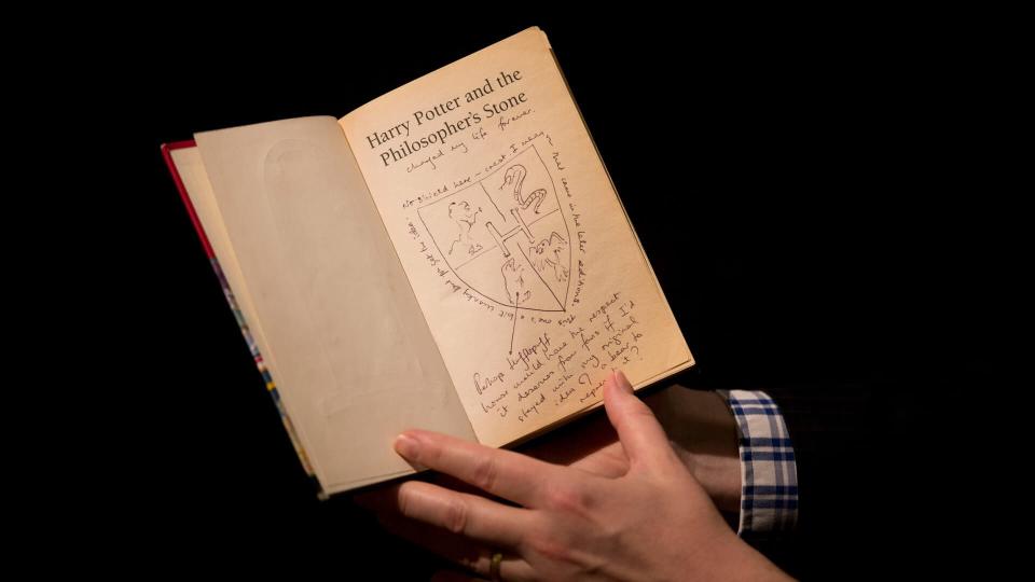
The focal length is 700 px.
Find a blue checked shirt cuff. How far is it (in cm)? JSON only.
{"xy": [763, 465], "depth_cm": 43.8}
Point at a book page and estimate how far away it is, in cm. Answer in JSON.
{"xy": [514, 238], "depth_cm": 35.2}
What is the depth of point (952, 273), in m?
0.575
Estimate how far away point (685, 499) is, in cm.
33.1
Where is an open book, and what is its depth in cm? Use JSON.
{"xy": [430, 261], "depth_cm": 35.0}
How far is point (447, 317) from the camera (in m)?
0.347
